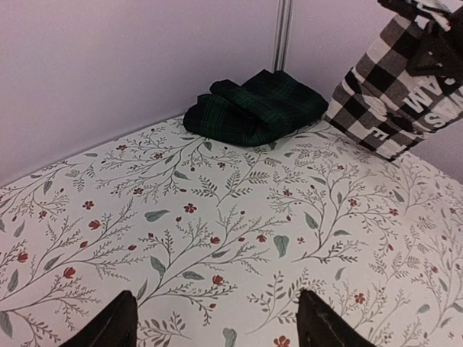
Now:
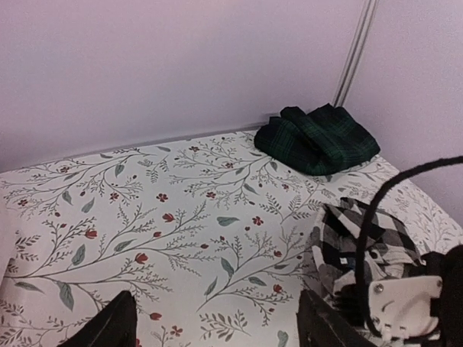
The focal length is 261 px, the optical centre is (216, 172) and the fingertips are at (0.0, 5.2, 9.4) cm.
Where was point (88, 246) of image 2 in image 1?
[20, 270]
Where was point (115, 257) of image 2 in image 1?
[45, 277]
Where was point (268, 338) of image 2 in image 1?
[212, 338]
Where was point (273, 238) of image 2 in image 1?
[208, 224]
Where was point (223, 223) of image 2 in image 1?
[151, 218]
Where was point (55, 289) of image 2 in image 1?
out of view
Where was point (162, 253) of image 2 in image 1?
[89, 263]
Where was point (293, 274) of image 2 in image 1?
[235, 259]
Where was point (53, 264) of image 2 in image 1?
out of view
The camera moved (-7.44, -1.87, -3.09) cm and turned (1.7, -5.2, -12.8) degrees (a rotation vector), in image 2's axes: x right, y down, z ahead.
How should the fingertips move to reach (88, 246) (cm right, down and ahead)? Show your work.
In image 1: (20, 270)
Lens distortion: too large to triangulate
Depth: about 28.3 cm
Right of the camera: about -15.6 cm
Down from the camera: about 9.0 cm
From the fingertips = (right, down, depth) - fingertips = (-15.6, 9.0, 28.3) - (0.0, 5.2, 9.4) = (-15.6, 3.8, 18.9) cm
Between the fingers? no
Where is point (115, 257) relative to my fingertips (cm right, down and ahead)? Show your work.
In image 1: (45, 277)
Lens distortion: too large to triangulate
Depth: about 27.9 cm
Right of the camera: about -11.8 cm
Down from the camera: about 10.0 cm
From the fingertips = (right, down, depth) - fingertips = (-11.8, 10.0, 27.9) - (0.0, 5.2, 9.4) = (-11.8, 4.8, 18.5) cm
Between the fingers? no
